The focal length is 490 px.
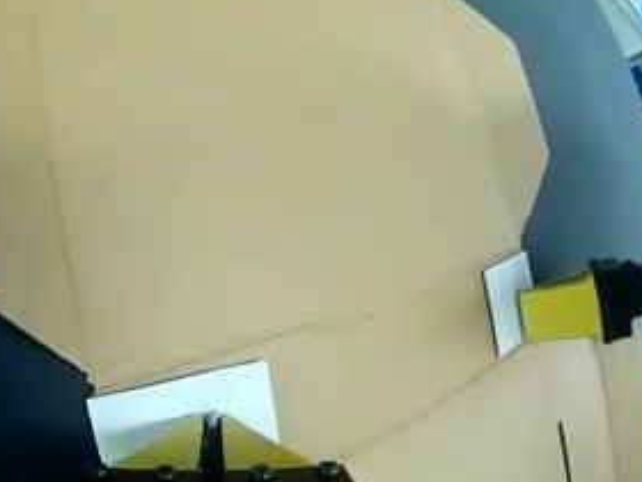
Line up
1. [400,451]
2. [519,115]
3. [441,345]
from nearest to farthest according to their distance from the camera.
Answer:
[400,451] < [441,345] < [519,115]

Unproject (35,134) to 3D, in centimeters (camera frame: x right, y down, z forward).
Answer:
(-6.4, -2.5, 9.4)

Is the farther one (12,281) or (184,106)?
(184,106)

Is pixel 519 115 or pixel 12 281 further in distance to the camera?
pixel 519 115

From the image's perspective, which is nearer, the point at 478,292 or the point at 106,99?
the point at 106,99

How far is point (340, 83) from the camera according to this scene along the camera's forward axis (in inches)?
6.33

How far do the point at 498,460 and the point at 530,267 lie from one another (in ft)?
0.290

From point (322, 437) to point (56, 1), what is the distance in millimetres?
140

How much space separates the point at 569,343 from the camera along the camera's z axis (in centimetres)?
22.9

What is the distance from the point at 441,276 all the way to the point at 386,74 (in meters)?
0.078

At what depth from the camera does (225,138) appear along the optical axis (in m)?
0.127

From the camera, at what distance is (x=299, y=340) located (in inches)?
5.05

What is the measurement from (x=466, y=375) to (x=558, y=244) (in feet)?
0.370

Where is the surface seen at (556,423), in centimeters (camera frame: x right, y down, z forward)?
(12.2, 8.7, 21.0)

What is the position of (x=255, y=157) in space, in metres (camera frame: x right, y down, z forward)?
(-0.018, -0.023, 0.132)

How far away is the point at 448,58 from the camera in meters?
0.212

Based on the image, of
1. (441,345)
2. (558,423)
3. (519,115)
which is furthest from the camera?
(519,115)

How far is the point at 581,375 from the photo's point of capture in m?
0.234

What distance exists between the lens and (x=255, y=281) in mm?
124

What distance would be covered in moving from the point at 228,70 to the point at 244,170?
0.032 m

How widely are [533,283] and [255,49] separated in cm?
16.1

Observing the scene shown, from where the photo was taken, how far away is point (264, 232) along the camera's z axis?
12.9 centimetres

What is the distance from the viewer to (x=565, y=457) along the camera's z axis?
0.214 m
